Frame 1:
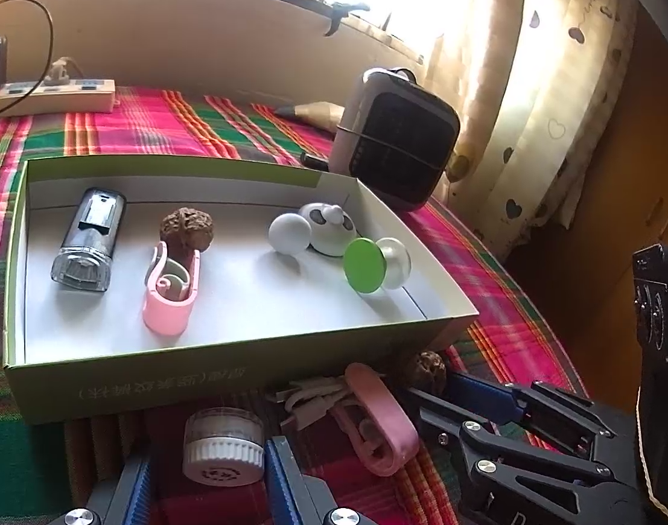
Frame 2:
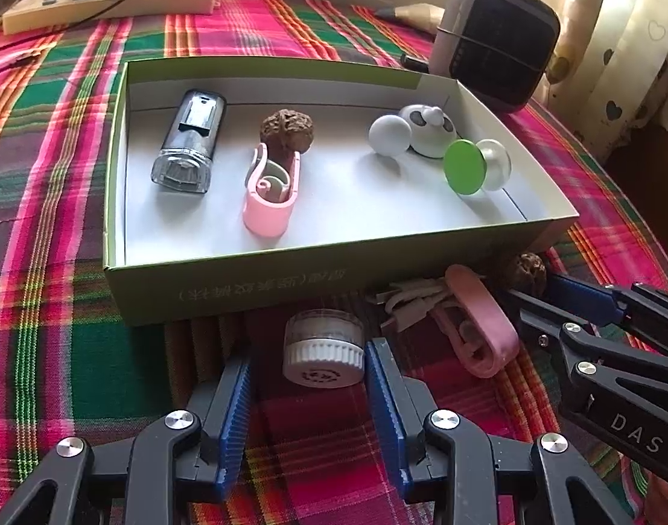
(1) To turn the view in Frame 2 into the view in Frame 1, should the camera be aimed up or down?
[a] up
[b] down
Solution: [a] up
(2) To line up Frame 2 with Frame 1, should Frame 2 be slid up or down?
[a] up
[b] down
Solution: [b] down
